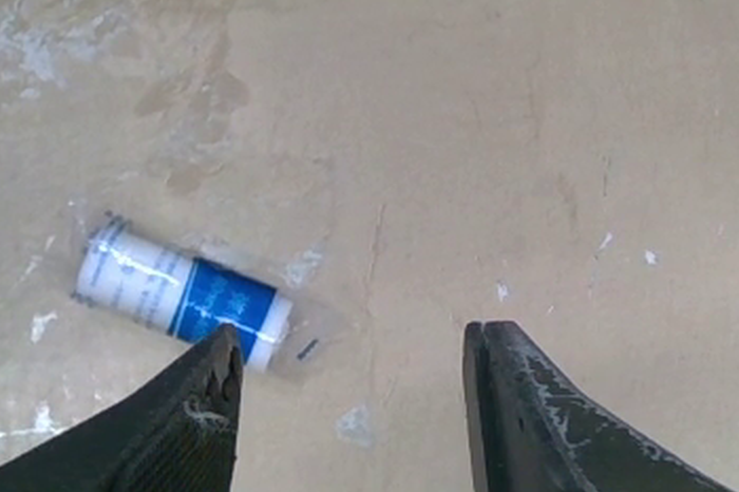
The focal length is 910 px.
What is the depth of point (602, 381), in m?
0.40
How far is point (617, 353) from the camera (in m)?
0.40
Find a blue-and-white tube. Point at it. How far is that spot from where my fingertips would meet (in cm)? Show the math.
Where the fingertips would meet: at (371, 342), depth ≈ 14.8 cm
Blue-and-white tube: at (182, 290), depth ≈ 34.6 cm
Ahead = object depth - fingertip depth = 34.6 - 14.8 = 19.8 cm
Right of the fingertips ≈ -8.2 cm
Down from the fingertips ≈ 1.4 cm
Distance = sqrt(ahead^2 + right^2 + down^2) = sqrt(19.8^2 + (-8.2)^2 + 1.4^2) = 21.5 cm
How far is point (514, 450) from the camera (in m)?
0.10
